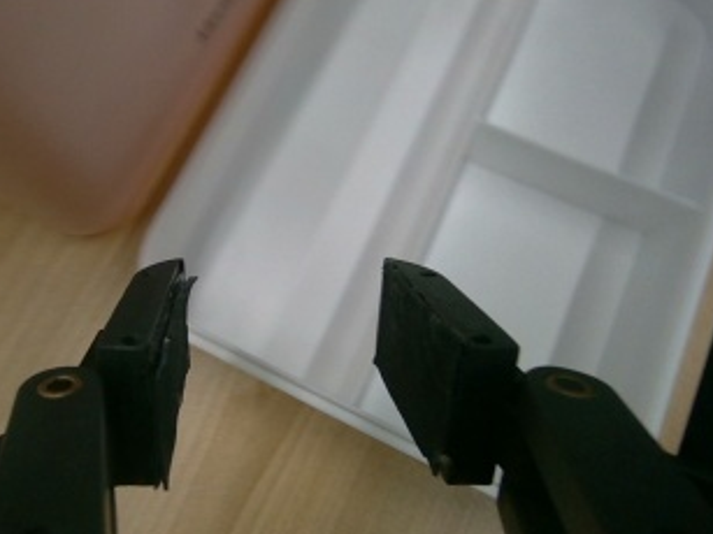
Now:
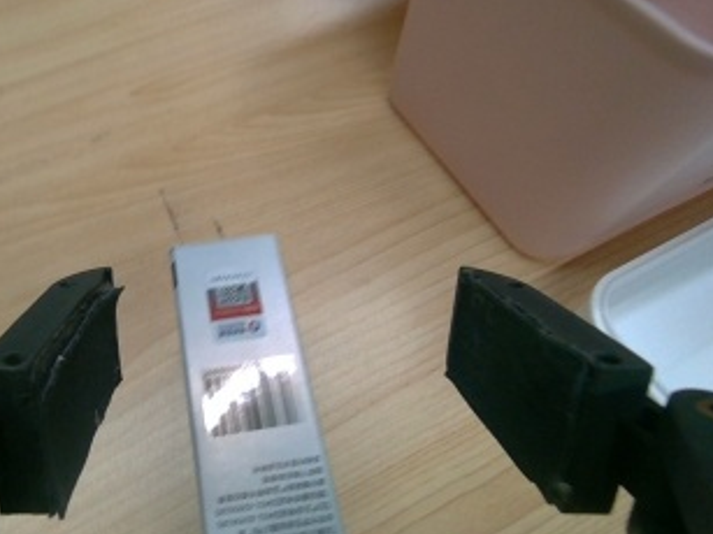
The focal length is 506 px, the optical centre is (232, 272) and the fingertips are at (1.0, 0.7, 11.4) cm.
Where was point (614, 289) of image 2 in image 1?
[185, 238]
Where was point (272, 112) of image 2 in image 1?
out of view
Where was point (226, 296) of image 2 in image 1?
out of view
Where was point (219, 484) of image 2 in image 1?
out of view
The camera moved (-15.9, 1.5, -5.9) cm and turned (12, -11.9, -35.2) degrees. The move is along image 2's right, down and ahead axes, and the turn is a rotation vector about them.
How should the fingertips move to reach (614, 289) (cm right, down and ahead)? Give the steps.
Match in image 1: (185, 238)
Lens distortion: small
Without the rotation = (185, 238) rotated by (-12, 11.9, 35.2) degrees = (281, 349)
Parallax in x = 281 - 614 = -333 px
Pixels from centre = 281 - 232 = 49 px
Depth = (focal length * move right - pixels from centre * move ahead) / parallax = (506 * (-15.9) - 49 * (-5.9)) / (-333) = (-8045.4 - (-289.1)) / (-333) = -7756.3 / (-333) = 23.3 cm
Right of the camera ~ 17.8 cm
Down from the camera ~ 0.8 cm
Offset = (right, down, depth) - fingertips = (17.8, 0.8, 23.3) - (1.0, 0.7, 11.4) = (16.8, 0.1, 11.9) cm
Between the fingers? no
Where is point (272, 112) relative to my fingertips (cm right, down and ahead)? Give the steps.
Match in image 1: out of view, so can't triangulate
Depth ~ 31.0 cm
Right of the camera = (x - centre x) * depth / focal length = (272 - 232) * 31.0 / 506 = 2.5 cm
Down from the camera = (y - centre y) * depth / focal length = (112 - 272) * 31.0 / 506 = -9.8 cm
Offset = (right, down, depth) - fingertips = (2.5, -9.8, 31.0) - (1.0, 0.7, 11.4) = (1.5, -10.5, 19.6) cm
Between the fingers? no
